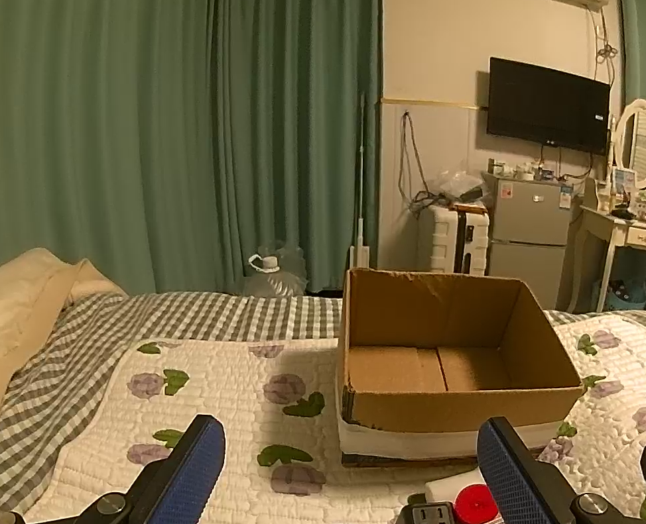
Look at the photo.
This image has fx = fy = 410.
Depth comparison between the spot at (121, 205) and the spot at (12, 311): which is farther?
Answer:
The spot at (121, 205).
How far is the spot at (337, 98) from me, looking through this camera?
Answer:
2.14 m.
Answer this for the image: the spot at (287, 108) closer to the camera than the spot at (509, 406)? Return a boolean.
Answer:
False
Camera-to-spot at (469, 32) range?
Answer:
1.87 m.
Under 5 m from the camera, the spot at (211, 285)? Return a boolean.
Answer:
True
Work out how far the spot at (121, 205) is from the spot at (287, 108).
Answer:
1.15 m.
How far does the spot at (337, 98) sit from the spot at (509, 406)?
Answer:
2.12 m.
